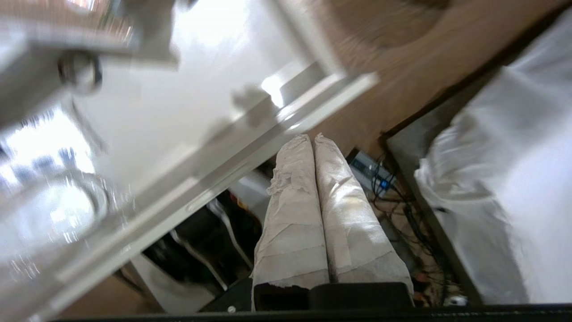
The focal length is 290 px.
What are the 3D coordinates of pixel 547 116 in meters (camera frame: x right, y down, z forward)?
(0.634, -0.111, 0.695)

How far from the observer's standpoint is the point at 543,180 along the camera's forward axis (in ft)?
2.18

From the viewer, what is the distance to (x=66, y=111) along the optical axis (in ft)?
1.76

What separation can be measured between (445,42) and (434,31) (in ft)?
0.19

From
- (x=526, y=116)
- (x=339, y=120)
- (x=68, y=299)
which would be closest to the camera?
(x=68, y=299)

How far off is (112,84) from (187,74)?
137 mm

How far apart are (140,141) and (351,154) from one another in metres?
0.74

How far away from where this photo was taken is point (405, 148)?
93.7 cm

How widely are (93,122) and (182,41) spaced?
0.767 ft

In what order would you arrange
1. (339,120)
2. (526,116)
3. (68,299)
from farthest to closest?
(339,120) → (526,116) → (68,299)

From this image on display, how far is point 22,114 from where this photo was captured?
0.52 m

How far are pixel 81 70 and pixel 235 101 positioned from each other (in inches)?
10.87

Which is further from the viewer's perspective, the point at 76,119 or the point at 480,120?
the point at 480,120

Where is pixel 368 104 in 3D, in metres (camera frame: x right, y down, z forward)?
(0.298, -0.209, 1.047)

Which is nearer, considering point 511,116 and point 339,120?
point 511,116

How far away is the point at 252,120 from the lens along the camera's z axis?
1.999 feet

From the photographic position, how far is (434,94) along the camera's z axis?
41.96 inches

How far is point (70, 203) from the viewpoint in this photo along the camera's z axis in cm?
56.2

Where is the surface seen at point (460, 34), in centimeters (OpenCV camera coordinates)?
(61.3, -45.2, 101.3)

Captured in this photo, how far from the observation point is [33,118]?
527mm

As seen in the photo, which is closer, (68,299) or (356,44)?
(68,299)

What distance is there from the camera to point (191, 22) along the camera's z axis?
52.5cm

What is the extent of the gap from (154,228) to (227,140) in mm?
229
